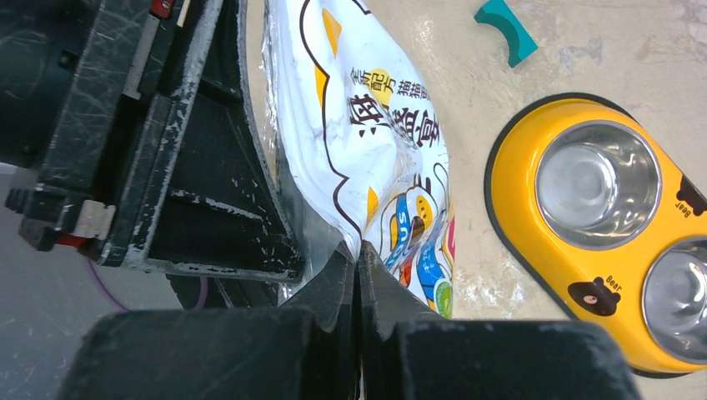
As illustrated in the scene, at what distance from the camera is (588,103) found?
0.404 m

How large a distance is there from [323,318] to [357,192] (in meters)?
0.068

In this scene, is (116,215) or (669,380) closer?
(116,215)

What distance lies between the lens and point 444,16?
1.363 ft

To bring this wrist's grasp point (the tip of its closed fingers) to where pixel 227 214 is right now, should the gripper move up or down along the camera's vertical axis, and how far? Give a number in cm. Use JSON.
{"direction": "up", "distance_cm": 2.3}

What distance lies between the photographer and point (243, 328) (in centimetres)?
3.3

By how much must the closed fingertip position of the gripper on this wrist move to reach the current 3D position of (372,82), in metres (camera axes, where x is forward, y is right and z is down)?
(0.018, 0.007, -0.083)

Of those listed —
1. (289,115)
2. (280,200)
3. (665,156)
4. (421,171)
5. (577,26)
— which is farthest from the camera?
(577,26)

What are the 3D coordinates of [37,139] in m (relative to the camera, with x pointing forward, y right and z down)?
(0.097, -0.087, -0.018)

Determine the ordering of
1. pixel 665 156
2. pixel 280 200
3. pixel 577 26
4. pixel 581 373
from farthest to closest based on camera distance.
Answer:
pixel 577 26 > pixel 665 156 > pixel 280 200 > pixel 581 373

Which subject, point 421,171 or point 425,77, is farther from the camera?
point 425,77

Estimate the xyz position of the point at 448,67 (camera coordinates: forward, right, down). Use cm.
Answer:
(41.8, 10.3, -15.9)

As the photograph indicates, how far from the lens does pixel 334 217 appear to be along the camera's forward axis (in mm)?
126

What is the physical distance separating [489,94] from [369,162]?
331 mm

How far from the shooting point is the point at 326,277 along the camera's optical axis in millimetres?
104

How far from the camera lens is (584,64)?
0.424 meters

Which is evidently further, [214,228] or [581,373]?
[214,228]

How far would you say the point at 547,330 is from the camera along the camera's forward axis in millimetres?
33

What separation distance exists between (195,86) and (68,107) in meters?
0.032

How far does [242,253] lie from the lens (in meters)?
0.139

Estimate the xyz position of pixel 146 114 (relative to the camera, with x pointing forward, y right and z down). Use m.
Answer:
(0.100, -0.060, -0.025)

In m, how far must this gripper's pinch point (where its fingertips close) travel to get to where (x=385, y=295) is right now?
0.058

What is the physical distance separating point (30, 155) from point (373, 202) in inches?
4.18

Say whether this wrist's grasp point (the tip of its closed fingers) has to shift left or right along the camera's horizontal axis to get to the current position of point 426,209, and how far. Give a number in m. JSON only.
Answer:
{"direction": "right", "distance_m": 0.035}

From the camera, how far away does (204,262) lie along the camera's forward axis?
12.6 centimetres

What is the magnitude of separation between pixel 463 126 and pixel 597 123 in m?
0.138

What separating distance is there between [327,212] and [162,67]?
6.7 cm
